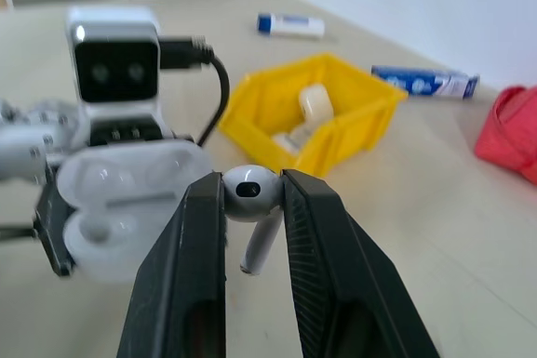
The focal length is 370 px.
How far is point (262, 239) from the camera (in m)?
0.11
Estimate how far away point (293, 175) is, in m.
0.09
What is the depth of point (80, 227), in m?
0.12
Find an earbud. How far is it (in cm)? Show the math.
Pixel: (252, 186)
Edges: (252, 165), (252, 221)
Size in pixels = 221 - 165 = 56 px
True size ~ 1.6 cm
Depth = focal length * true size / size in pixels = 370 * 1.6 / 56 = 10.6 cm
